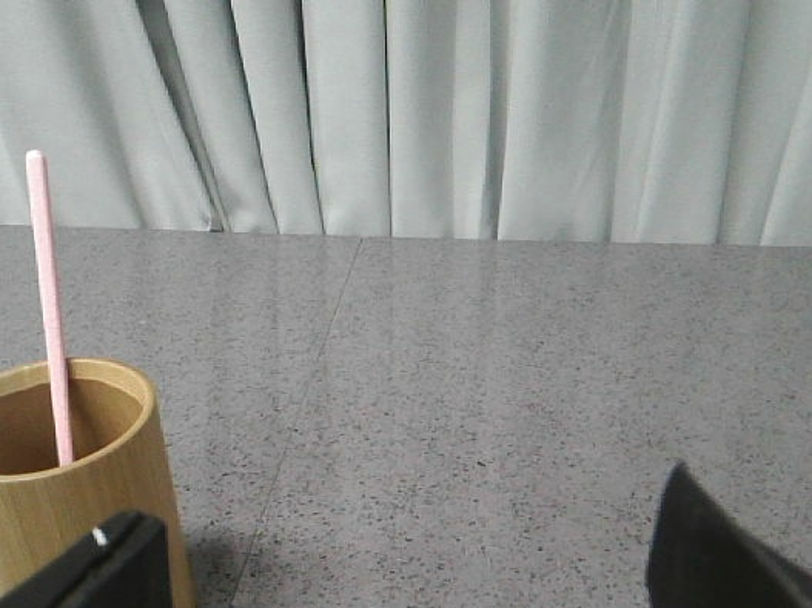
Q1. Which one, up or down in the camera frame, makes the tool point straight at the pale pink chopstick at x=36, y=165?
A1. Go up.

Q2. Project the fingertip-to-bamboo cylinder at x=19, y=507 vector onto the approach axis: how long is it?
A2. 5.3 inches in the pointing direction.

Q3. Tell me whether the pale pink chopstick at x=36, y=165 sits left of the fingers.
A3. yes

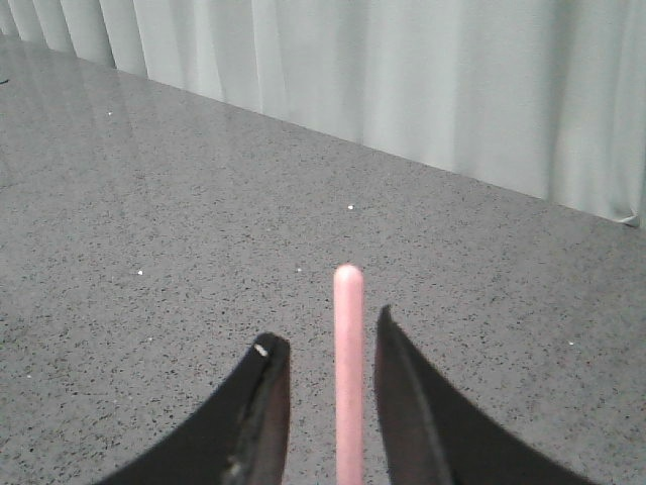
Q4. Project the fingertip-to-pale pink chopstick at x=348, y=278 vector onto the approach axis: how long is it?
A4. 1.1 inches in the pointing direction.

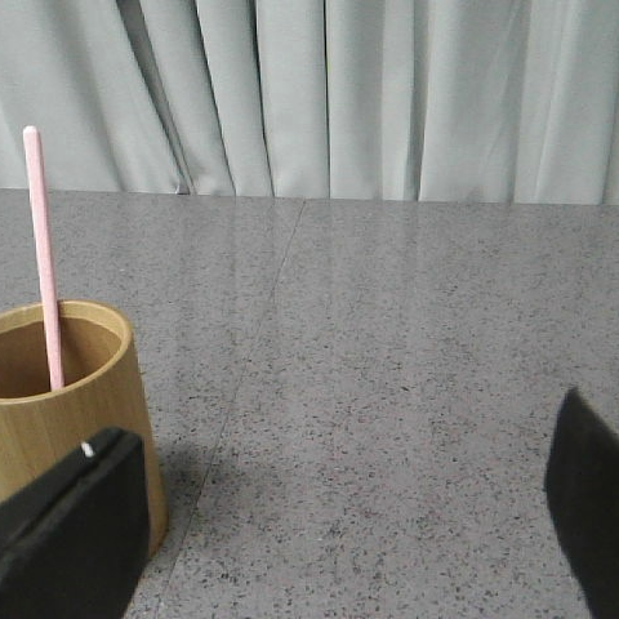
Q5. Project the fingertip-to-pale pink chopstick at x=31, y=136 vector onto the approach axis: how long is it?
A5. 9.0 inches in the pointing direction.

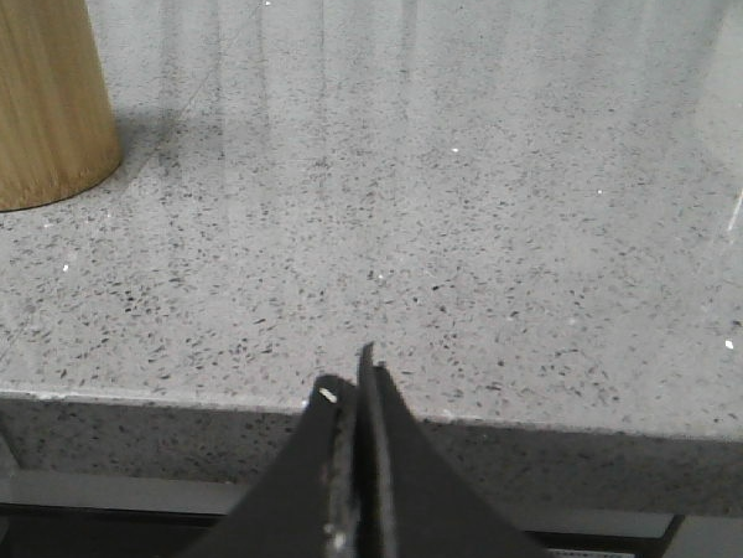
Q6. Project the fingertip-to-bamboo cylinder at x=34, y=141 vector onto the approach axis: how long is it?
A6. 5.8 inches in the pointing direction.

